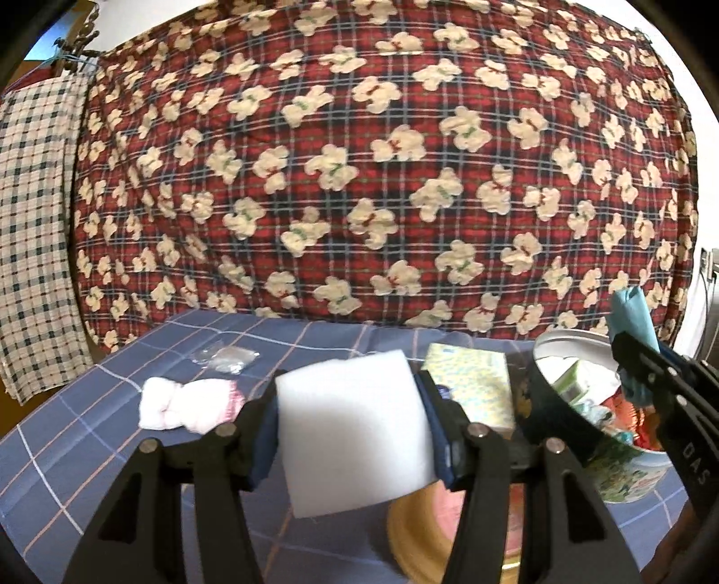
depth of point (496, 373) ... 237 mm.
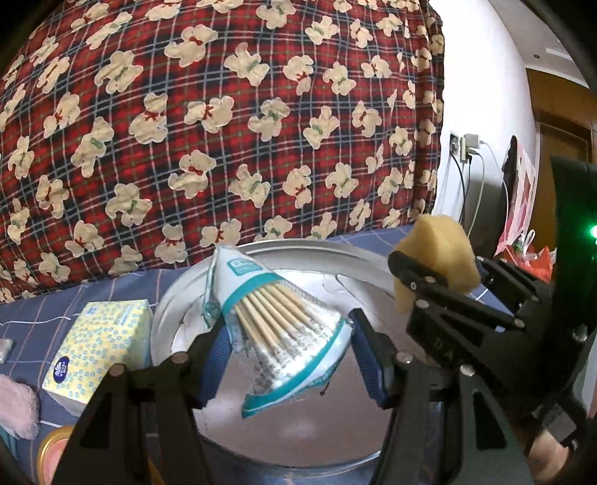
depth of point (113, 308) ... 176 mm.
